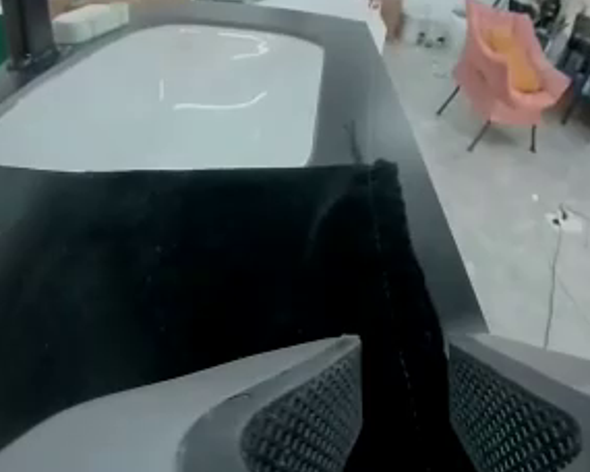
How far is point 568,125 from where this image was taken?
2.073 metres

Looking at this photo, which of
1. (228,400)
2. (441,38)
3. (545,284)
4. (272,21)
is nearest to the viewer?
(228,400)

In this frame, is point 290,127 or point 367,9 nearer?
point 290,127

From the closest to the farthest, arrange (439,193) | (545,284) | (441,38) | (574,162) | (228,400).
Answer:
(228,400) < (545,284) < (439,193) < (574,162) < (441,38)

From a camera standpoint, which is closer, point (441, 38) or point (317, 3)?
point (317, 3)

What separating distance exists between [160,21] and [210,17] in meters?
0.087

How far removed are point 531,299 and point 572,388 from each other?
4.309 ft

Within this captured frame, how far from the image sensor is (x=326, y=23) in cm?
51.6

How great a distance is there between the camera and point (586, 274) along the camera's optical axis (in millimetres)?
1057

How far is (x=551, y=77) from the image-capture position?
1.363 metres

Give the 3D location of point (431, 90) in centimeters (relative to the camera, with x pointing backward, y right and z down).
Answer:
(-232.4, 112.5, -126.4)

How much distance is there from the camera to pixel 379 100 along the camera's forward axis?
0.945 feet

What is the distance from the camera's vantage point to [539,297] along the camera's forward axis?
102.0 cm

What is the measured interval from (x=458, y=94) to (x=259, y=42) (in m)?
2.310

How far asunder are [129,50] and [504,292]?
4.349ft

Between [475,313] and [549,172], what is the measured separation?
85.14 inches

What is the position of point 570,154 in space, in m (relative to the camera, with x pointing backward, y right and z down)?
(-1.733, 2.083, -0.588)

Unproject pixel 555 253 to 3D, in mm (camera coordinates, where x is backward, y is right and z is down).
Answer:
(-1153, 1206, 130)

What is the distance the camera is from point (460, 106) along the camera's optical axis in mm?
2131

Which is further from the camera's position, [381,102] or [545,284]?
[545,284]

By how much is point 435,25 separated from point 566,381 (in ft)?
15.071

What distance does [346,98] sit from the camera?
0.942 ft

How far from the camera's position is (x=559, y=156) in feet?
5.585
